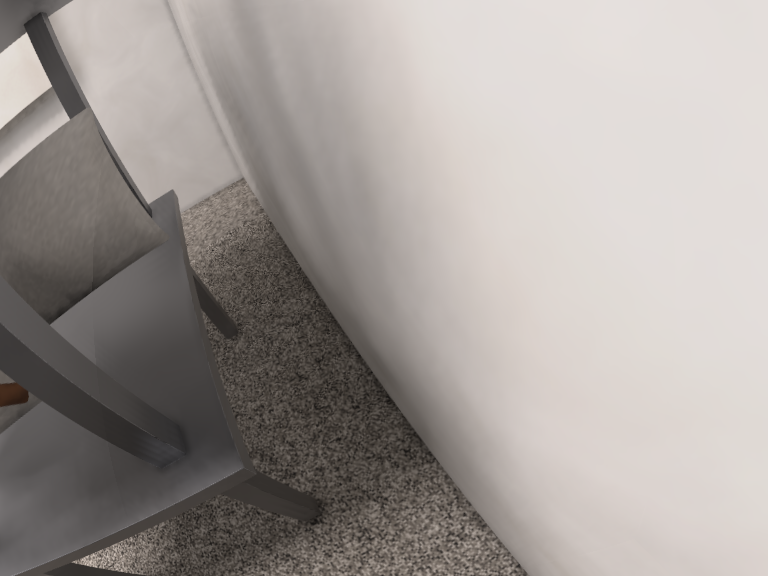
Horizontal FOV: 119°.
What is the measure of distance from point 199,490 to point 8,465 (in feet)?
2.169

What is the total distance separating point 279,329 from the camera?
4.885 feet

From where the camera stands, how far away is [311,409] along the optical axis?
4.025ft

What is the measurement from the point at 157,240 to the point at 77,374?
0.476 metres

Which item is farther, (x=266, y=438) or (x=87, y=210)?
(x=266, y=438)

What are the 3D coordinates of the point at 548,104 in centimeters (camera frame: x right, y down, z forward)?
(5.8, -6.5, 11.1)

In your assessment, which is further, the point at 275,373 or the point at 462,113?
the point at 275,373

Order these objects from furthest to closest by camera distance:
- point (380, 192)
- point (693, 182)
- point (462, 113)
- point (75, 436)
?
point (75, 436) > point (380, 192) > point (462, 113) > point (693, 182)

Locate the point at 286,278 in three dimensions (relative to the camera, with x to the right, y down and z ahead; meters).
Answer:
(-0.452, -0.044, 1.681)

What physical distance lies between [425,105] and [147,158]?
2515 mm

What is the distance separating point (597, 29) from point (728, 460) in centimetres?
17.0

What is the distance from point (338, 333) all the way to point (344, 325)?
16.0cm

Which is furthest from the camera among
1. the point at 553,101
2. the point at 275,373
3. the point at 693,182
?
the point at 275,373

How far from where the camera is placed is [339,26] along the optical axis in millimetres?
200

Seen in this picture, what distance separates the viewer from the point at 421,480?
1004 mm

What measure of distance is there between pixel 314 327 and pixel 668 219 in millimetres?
1430

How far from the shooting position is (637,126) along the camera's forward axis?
0.279 feet

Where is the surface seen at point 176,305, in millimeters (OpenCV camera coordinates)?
(-451, 38, 721)

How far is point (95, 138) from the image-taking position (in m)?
0.523

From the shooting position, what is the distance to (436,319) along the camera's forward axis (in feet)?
1.159

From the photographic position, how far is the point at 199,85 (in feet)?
6.254

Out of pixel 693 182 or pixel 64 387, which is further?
pixel 64 387

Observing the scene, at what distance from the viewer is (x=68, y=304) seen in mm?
638
